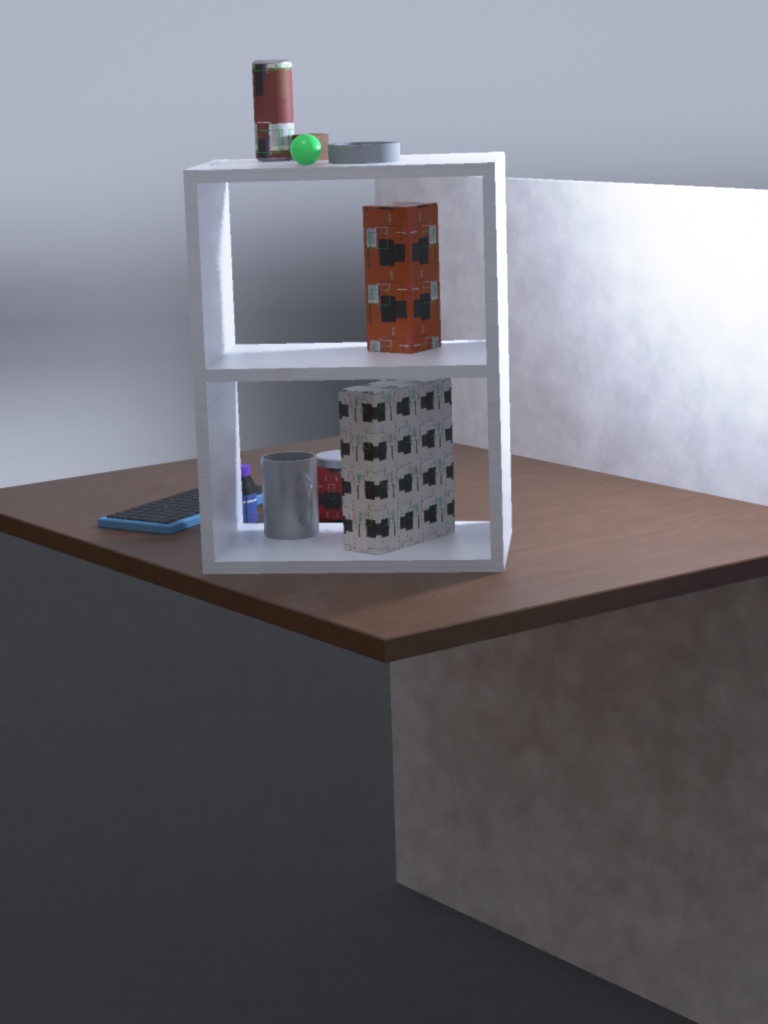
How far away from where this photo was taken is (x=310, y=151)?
2936 mm

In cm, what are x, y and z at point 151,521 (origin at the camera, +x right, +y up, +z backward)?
(-33.7, -1.4, -330.6)

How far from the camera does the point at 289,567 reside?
302.4cm

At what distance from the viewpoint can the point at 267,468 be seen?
3141 mm

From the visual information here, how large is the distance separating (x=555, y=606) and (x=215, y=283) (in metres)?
0.650

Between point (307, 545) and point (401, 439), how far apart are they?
0.661 feet

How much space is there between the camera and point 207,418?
9.816ft

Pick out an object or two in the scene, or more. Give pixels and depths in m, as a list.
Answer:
- can (273, 109): 3.048 m
- ball (305, 149): 2.934 m

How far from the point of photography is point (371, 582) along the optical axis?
9.716ft

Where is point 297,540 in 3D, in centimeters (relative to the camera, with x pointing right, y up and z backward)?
(-11.9, -3.9, -314.5)

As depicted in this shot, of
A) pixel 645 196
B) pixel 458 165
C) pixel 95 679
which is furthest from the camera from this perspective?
pixel 95 679

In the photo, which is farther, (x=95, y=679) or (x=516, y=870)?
(x=95, y=679)

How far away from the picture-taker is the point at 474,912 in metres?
4.105

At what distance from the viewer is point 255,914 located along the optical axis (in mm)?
4159

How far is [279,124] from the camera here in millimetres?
3053

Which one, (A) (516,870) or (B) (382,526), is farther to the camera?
(A) (516,870)

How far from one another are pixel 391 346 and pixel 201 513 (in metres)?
0.342

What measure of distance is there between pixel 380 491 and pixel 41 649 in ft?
10.364
